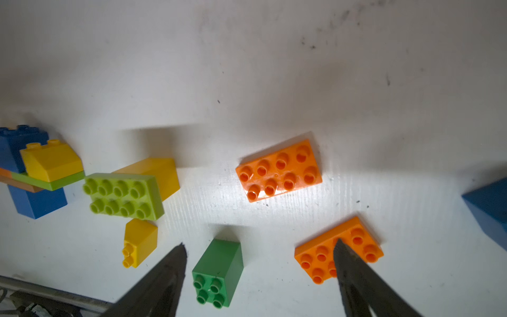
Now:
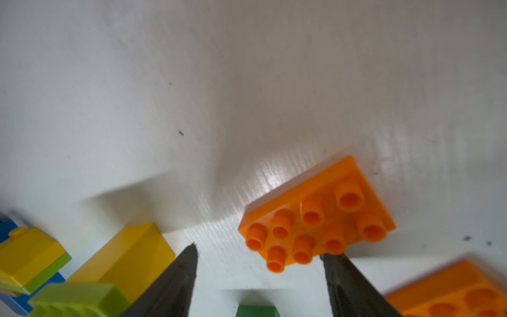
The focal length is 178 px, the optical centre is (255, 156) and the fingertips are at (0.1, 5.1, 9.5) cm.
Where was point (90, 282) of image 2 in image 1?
[134, 173]
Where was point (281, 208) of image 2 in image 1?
[264, 158]
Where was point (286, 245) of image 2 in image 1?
[262, 184]
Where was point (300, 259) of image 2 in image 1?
[268, 192]
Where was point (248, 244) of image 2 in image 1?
[240, 177]
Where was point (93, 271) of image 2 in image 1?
[134, 170]
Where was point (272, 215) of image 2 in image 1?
[257, 162]
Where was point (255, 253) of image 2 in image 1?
[239, 192]
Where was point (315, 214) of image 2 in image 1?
[282, 163]
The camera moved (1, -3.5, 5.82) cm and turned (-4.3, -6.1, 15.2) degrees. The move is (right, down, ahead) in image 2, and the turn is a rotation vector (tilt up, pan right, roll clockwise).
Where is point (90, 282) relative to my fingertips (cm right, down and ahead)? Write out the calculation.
Match in image 1: (134, 173)
Lens distortion: small
With the camera's turn undone = (134, 173) rotated by (4.3, 6.1, -15.2) degrees = (167, 186)
Shift in y = 186 - 282 = -96 px
Pixels from centre = 186 - 156 = 30 px
Depth = (focal length * move down - pixels from centre * move ahead) / shift = (178 * (-3.5) - 30 * 5.82) / (-96) = (-623 - 174.6) / (-96) = -797.6 / (-96) = 8.3 cm
Right of the camera: about -7.8 cm
Down from the camera: about 5.5 cm
From the fingertips = (right, down, depth) - fingertips = (-7.8, 5.5, 8.3) - (0.1, 5.1, 9.5) = (-7.9, 0.4, -1.2) cm
Would the fingertips close on that exact spot? no
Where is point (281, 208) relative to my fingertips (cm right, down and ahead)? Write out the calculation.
Match in image 1: (264, 158)
Lens distortion: small
With the camera's turn undone = (264, 158) rotated by (4.3, 6.1, -15.2) degrees = (281, 140)
Shift in y = 140 - 208 = -68 px
Pixels from centre = 140 - 156 = -16 px
Depth = (focal length * move down - pixels from centre * move ahead) / shift = (178 * (-3.5) - (-16) * 5.82) / (-68) = (-623 - (-93.12)) / (-68) = -529.88 / (-68) = 7.8 cm
Right of the camera: about 1.1 cm
Down from the camera: about 2.1 cm
From the fingertips = (right, down, depth) - fingertips = (1.1, 2.1, 7.8) - (0.1, 5.1, 9.5) = (1.0, -3.0, -1.7) cm
Would the fingertips close on that exact spot? no
